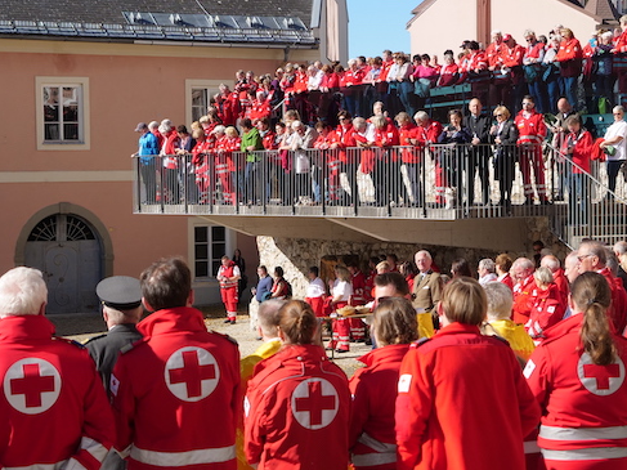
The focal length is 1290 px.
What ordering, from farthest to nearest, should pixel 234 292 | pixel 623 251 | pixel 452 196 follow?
pixel 234 292
pixel 452 196
pixel 623 251

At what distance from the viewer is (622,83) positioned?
18.2m

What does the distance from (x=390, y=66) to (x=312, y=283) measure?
13.2ft

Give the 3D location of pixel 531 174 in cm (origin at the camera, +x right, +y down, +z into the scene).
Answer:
(303, -84, 1801)

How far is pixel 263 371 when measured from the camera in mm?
5629

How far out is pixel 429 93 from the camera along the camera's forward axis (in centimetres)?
2167

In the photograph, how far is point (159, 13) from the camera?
30976 mm

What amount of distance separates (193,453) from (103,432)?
16.6 inches

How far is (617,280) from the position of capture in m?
9.19

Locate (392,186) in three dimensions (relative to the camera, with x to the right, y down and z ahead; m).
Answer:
(1.20, -0.75, 19.77)

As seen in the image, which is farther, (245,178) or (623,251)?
(245,178)

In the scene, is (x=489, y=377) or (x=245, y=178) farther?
(x=245, y=178)

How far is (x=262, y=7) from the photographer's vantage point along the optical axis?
32.6 meters

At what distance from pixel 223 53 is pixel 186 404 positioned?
26.2m

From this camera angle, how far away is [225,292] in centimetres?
2746

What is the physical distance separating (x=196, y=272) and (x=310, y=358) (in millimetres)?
25500

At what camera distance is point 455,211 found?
60.6 ft

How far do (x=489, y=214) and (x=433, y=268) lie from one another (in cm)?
267

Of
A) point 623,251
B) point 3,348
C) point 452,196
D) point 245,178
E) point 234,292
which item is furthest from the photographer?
point 234,292

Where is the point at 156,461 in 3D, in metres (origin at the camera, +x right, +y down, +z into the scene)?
(-0.66, 0.95, 5.42)

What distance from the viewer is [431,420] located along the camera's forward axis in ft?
17.9

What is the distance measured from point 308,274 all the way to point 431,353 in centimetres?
2053

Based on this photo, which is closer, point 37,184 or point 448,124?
point 448,124
